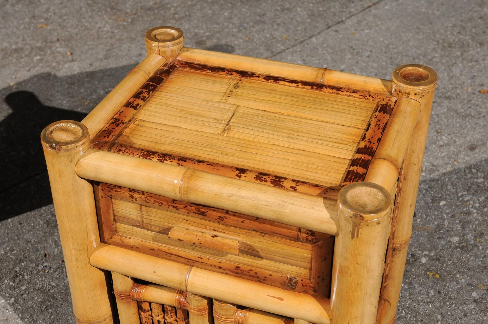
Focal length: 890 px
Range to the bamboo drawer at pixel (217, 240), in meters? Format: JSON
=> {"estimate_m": 1.37}
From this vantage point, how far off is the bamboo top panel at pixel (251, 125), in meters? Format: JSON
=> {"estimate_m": 1.47}
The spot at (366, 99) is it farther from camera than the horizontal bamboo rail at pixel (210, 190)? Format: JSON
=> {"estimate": true}
